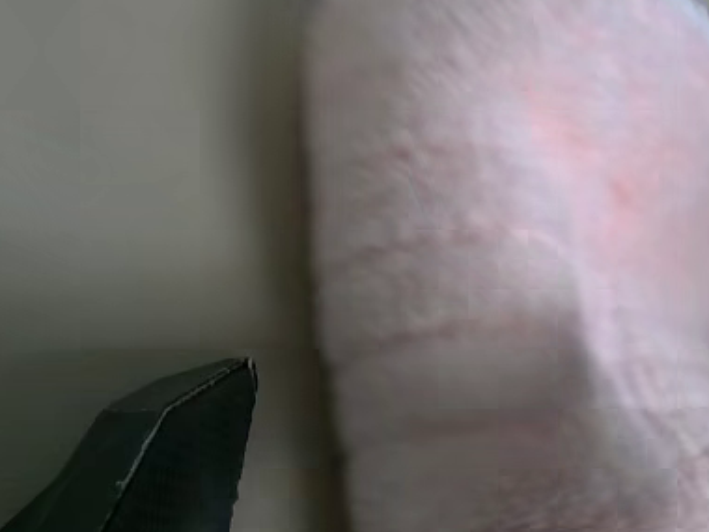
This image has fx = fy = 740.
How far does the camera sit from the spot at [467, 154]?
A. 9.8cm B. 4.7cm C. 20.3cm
A.
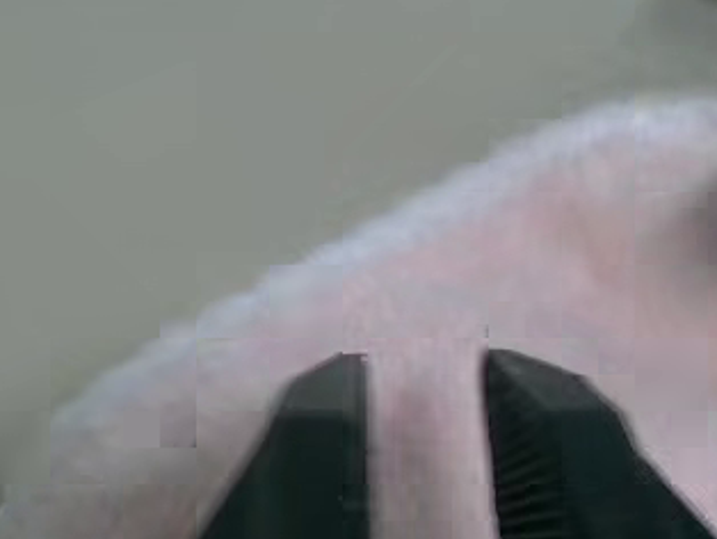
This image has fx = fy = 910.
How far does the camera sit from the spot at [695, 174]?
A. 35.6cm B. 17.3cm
B.
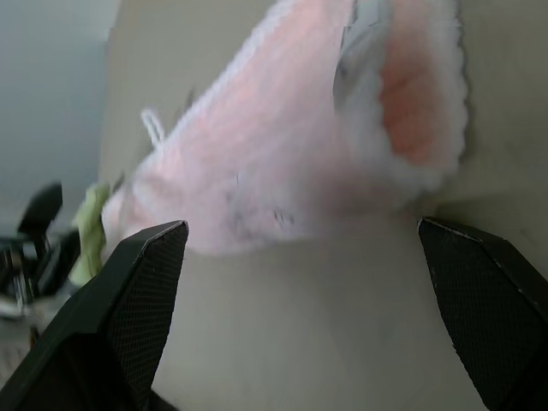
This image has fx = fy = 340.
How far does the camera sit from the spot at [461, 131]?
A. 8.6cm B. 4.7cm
A.
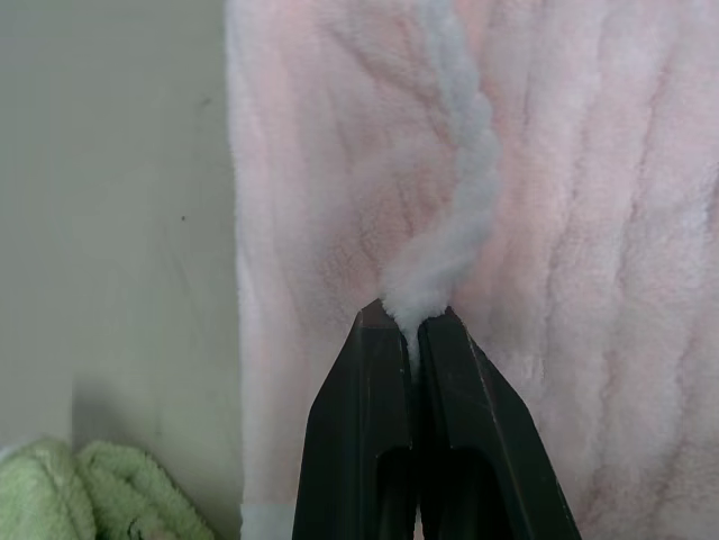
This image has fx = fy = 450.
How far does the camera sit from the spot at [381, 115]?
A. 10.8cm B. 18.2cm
A.
